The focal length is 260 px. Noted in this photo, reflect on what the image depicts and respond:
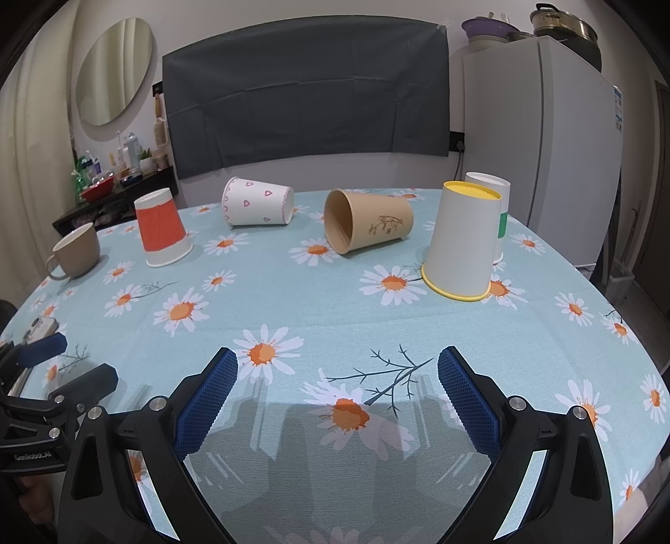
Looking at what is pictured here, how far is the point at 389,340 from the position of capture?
0.180 metres

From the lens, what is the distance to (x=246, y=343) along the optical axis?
0.593 ft

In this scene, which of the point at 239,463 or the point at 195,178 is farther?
the point at 195,178

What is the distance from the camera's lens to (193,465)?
0.101 metres

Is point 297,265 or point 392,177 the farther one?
point 392,177

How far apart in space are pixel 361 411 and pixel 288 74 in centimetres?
102.7

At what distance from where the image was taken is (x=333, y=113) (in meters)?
0.811

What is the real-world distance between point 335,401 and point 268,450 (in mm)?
50

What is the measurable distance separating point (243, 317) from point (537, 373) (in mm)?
238

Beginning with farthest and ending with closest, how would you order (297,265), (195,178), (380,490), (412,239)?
(195,178), (412,239), (297,265), (380,490)

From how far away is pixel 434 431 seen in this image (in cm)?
11.8

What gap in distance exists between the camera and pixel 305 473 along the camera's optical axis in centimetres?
10.4

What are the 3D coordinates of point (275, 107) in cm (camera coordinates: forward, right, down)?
(78.8, -21.6, -63.5)

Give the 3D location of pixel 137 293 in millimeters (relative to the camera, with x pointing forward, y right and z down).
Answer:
(238, -230, 18)

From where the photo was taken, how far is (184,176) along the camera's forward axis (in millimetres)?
921

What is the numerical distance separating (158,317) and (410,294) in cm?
23.8

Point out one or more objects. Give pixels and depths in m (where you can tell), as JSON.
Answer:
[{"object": "brown cup", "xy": [369, 221], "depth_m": 0.250}, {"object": "red cup", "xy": [161, 228], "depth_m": 0.269}, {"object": "yellow-rimmed white cup", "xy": [463, 243], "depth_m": 0.189}, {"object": "white fridge", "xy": [540, 147]}, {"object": "green-banded cup", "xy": [501, 218]}, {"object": "beige mug", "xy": [76, 251]}]

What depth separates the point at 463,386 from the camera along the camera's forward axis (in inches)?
3.27
